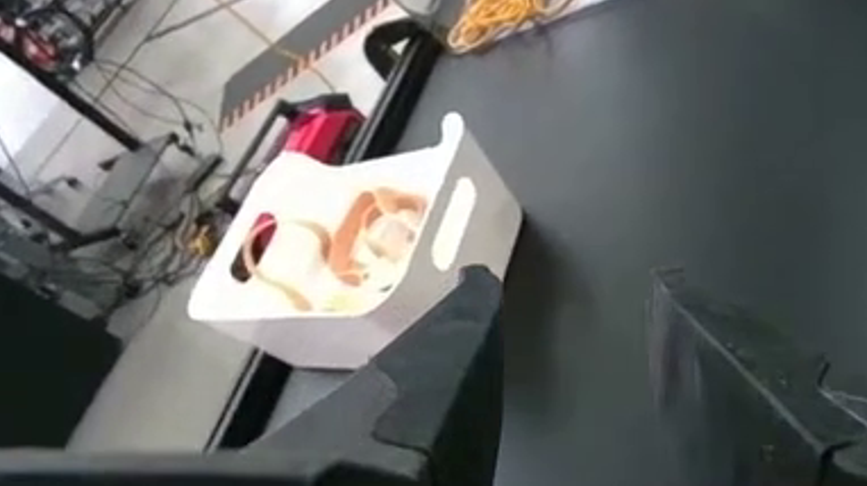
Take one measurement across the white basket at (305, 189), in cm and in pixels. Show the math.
True size ≈ 19.7 cm
Opposite edges: (215, 326), (485, 158)
Size in the image = sqrt((485 - 215)^2 + (326 - 158)^2) = 318 px
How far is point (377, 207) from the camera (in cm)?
52.5
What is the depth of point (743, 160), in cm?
40.2
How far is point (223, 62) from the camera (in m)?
3.954
